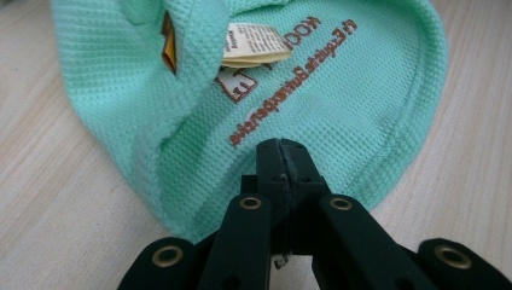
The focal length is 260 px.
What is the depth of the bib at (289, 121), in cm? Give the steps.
Actual size ≈ 15.4 cm
Edges: (83, 121), (431, 121)
Size in the image = 431 - 83 = 348 px
Depth = focal length × actual size / size in the image = 260 × 15.4 / 348 = 11.5 cm
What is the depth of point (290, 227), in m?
0.075
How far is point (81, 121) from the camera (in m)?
0.108
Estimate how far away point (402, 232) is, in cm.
11.2
